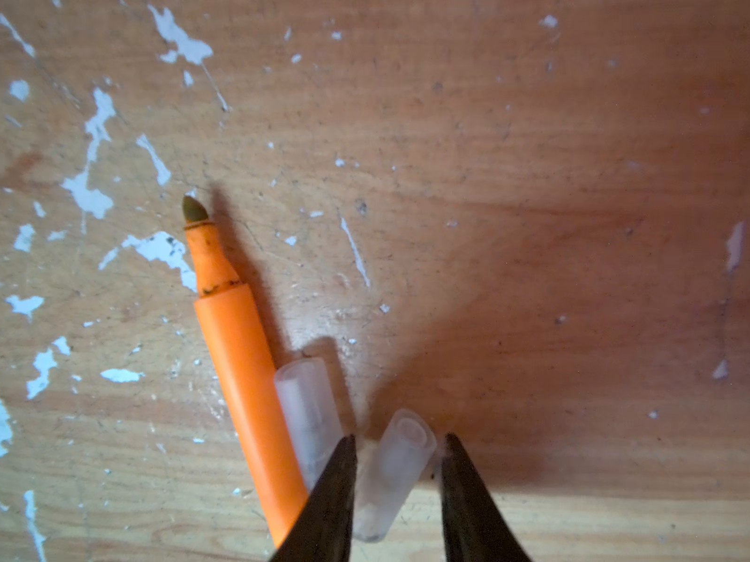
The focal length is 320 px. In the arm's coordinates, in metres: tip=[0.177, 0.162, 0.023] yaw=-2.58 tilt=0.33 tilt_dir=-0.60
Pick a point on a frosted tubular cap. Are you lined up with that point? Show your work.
Frosted tubular cap: pixel (392, 461)
Going straight down, the gripper lands at: (396, 447)
Error right in the image ~ -0.001 m
Error up in the image ~ -0.004 m
Image right, in the arm's axes = (cos(yaw), sin(yaw)) = (cos(-2.58), sin(-2.58)) = (-0.846, -0.533)
Image up, in the arm's axes = (-sin(yaw), cos(yaw)) = (0.533, -0.846)
Move = error right * image right + error up * image up = -0.001 * (-0.846, -0.533) + (-0.004) * (0.533, -0.846) = (-0.001, 0.004) m
Goal = tip + move = (0.177, 0.162) + (-0.001, 0.004) = (0.176, 0.166) m
Distance to move = sqrt((-0.001)**2 + 0.004**2) = 0.004 m
Lined up (within 0.02 m)? 0.004 < 0.02, so yes
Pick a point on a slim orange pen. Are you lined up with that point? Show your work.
Slim orange pen: pixel (226, 305)
Going straight down, the gripper lands at: (396, 447)
Error right in the image ~ -0.047 m
Error up in the image ~ 0.041 m
Image right, in the arm's axes = (cos(yaw), sin(yaw)) = (cos(-2.58), sin(-2.58)) = (-0.846, -0.533)
Image up, in the arm's axes = (-sin(yaw), cos(yaw)) = (0.533, -0.846)
Move = error right * image right + error up * image up = -0.047 * (-0.846, -0.533) + 0.041 * (0.533, -0.846) = (0.062, -0.010) m
Goal = tip + move = (0.177, 0.162) + (0.062, -0.010) = (0.239, 0.152) m
Distance to move = sqrt(0.062**2 + (-0.010)**2) = 0.063 m
Lined up (within 0.02 m)? 0.063 >= 0.02, so no
